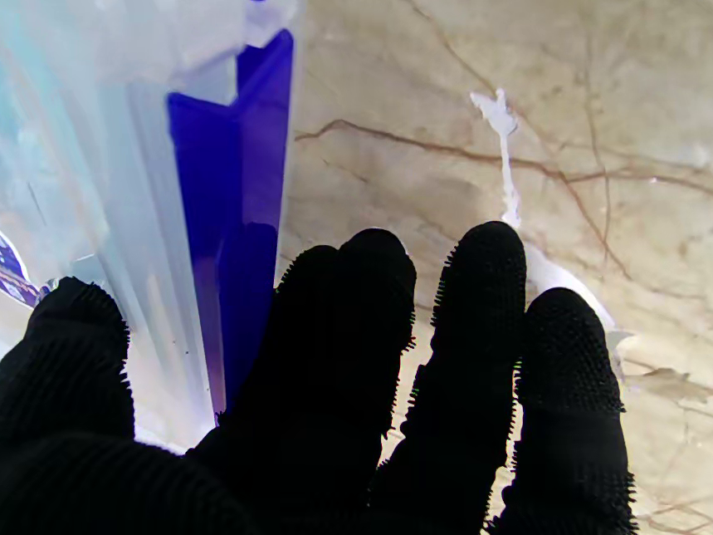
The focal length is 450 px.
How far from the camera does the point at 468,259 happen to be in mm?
115

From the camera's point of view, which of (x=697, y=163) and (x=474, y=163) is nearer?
(x=697, y=163)

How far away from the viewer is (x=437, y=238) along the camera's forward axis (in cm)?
14.6

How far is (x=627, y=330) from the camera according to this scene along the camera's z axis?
13.9 cm

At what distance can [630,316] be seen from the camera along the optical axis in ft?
0.44

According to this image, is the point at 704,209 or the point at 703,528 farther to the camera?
the point at 703,528

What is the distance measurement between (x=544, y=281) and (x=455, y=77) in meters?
0.07

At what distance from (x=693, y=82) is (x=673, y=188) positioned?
0.02 metres

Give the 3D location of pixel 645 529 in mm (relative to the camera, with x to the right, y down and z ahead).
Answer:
(123, 113, 210)

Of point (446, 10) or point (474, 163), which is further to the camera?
point (474, 163)

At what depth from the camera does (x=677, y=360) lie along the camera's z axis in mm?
139

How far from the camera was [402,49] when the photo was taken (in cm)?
10.9

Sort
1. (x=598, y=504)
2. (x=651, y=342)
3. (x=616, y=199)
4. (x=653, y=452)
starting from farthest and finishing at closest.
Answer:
(x=653, y=452) → (x=651, y=342) → (x=616, y=199) → (x=598, y=504)

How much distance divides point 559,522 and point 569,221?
0.228 feet

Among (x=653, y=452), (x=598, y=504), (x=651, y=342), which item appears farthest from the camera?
(x=653, y=452)

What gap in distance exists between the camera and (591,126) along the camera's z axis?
10.5cm

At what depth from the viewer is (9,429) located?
0.07 m

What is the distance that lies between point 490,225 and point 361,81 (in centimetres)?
4.9

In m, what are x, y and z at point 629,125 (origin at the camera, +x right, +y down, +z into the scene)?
(0.055, -0.029, 0.102)

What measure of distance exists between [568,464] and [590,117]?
0.236 ft

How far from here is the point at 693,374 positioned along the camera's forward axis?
0.461 ft

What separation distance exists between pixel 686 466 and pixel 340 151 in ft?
0.52

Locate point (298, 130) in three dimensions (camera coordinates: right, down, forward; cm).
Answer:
(-1.8, -4.2, 13.9)
